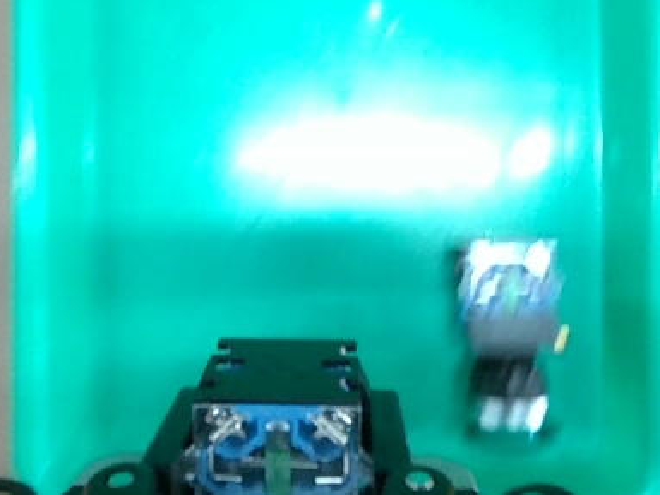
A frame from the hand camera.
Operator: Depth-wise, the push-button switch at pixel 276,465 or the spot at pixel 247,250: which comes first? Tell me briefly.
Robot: The push-button switch at pixel 276,465, by the look of it.
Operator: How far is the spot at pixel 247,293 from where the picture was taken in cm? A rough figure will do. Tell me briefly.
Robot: That's 28 cm.
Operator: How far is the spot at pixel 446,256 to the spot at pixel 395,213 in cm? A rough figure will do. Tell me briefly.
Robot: Around 3 cm.
